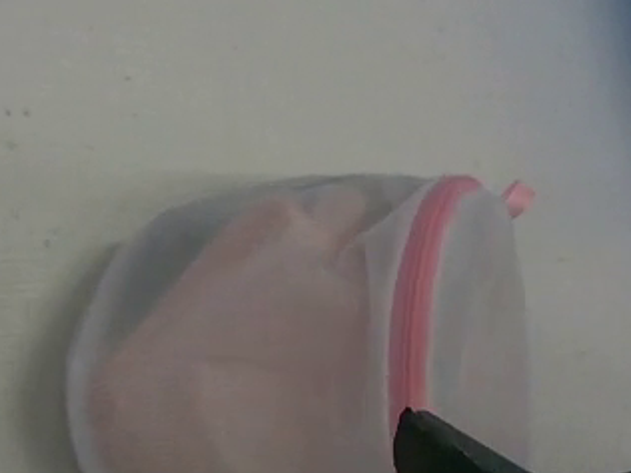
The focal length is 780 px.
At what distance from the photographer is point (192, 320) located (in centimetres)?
29.0

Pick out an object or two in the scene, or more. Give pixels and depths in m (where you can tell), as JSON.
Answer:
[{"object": "laundry bag", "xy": [246, 402]}, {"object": "bra", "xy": [196, 388], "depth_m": 0.280}]

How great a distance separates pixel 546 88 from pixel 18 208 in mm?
354

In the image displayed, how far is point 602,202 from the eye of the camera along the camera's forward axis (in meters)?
0.53

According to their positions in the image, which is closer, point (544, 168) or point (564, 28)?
point (544, 168)

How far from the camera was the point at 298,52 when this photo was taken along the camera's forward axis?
1.372 ft

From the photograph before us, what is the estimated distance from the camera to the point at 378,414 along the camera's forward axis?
24.1 cm

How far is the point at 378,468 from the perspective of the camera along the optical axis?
23.9 centimetres

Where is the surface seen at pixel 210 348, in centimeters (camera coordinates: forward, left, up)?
(28.3, 3.9, -4.1)

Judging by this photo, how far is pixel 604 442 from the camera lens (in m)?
0.48

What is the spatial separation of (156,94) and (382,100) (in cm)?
13.6

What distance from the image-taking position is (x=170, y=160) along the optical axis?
0.36 meters

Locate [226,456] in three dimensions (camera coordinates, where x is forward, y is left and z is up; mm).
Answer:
(269, 31, -77)

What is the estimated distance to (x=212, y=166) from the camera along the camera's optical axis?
371mm

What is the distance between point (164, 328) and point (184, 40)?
156 millimetres

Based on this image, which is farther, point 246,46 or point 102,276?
point 246,46

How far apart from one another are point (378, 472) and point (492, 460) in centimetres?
13.5

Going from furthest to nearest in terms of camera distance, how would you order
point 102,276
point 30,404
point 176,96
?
point 176,96, point 102,276, point 30,404
